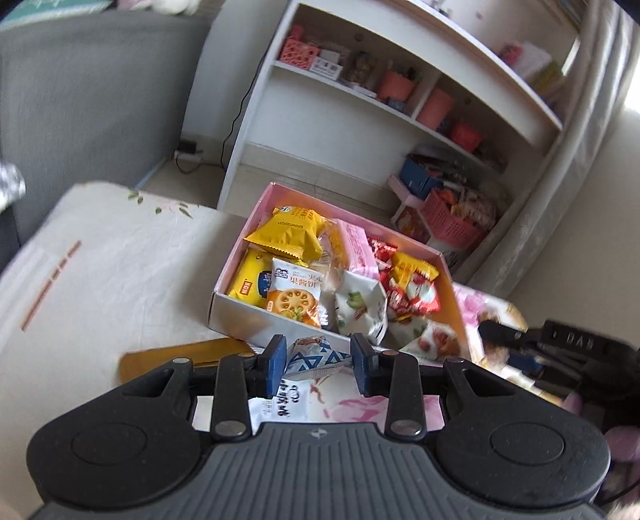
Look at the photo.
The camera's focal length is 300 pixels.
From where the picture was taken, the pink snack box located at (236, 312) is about 20.4 centimetres away.
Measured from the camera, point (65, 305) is 17.0 centimetres away.
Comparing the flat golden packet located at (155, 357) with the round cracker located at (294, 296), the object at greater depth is the round cracker.
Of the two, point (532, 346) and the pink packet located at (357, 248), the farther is the pink packet located at (357, 248).
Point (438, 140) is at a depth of 104.1 centimetres.
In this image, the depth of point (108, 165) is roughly 45.5 centimetres.
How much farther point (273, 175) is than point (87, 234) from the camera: 89.0 centimetres.
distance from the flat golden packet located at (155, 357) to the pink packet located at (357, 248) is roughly 21.4 centimetres
